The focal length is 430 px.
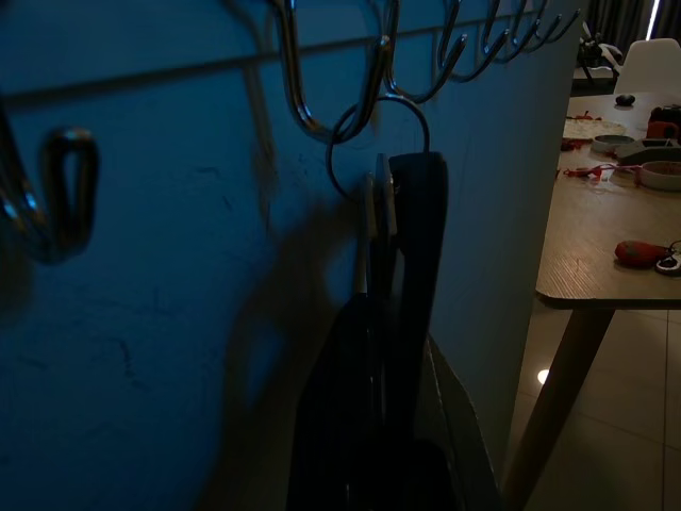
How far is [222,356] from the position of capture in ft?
0.274

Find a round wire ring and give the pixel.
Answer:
(381, 144)

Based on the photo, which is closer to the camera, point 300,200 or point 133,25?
point 133,25

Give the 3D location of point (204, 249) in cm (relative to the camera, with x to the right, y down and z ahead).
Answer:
(-2.5, -0.2, 7.5)

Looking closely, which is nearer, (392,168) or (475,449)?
(475,449)

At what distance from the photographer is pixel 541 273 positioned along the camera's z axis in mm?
510

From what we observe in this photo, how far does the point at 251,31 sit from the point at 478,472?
0.078 metres

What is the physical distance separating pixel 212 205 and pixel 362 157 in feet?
0.152

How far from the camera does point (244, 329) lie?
8.7cm

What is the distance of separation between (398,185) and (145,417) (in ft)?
0.208

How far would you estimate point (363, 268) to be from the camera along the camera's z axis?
0.122 metres

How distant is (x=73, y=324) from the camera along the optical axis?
0.059m

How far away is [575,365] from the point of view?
616 millimetres

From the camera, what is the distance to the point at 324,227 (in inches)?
4.03

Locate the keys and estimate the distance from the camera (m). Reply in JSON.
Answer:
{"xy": [387, 202], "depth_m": 0.087}

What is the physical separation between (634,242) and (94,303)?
2.046 ft

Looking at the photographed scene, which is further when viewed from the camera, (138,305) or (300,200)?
(300,200)

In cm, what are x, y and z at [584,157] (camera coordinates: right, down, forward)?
(47.4, -20.3, 84.6)

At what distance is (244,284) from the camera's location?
8.5cm
